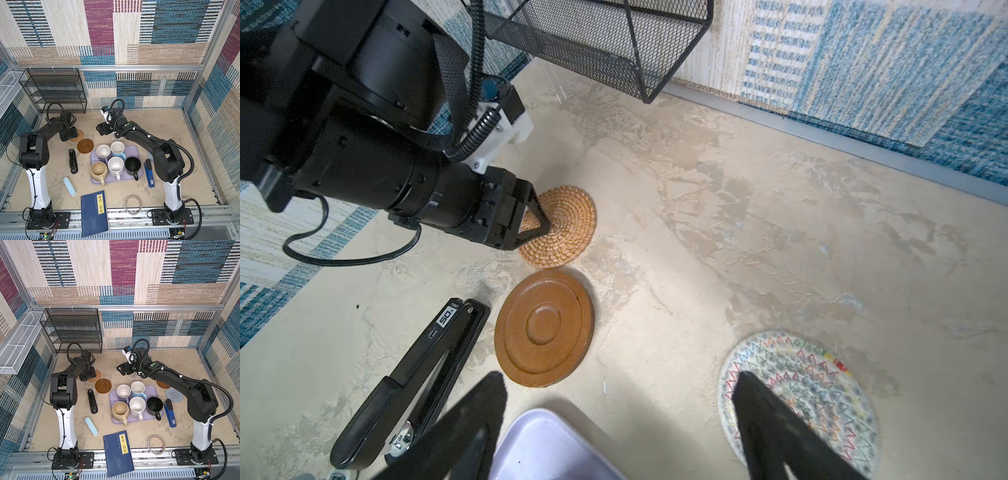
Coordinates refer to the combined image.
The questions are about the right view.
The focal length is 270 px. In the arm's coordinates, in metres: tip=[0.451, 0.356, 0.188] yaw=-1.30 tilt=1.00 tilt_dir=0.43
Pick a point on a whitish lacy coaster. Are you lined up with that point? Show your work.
Whitish lacy coaster: pixel (797, 395)
Spot straight below the gripper: (661, 396)
Error right in the image ≈ 0.105 m
Error up in the image ≈ -0.001 m
Image right, in the arm's axes = (cos(yaw), sin(yaw)) = (cos(-1.30), sin(-1.30)) = (0.267, -0.964)
Image up, in the arm's axes = (-sin(yaw), cos(yaw)) = (0.964, 0.267)
Move = error right × image right + error up × image up = 0.105 × (0.267, -0.964) + (-0.001) × (0.964, 0.267) = (0.027, -0.101) m
New position = tip + move = (0.451, 0.356) + (0.027, -0.101) = (0.478, 0.255) m
Length of the move = √(0.027² + (-0.101)²) = 0.105 m
Lined up (within 0.02 m)? 0.105 ≥ 0.02, so no
